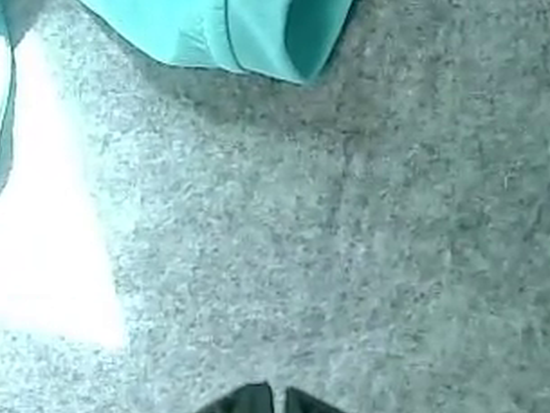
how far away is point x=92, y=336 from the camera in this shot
Roughly 269 millimetres.
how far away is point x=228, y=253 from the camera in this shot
Roughly 264 millimetres.
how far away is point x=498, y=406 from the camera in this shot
Roughly 244 millimetres.
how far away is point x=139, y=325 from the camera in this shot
Roughly 266 millimetres.
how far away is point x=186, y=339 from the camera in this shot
Roughly 263 millimetres.
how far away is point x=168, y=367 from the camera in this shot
Roughly 263 millimetres.
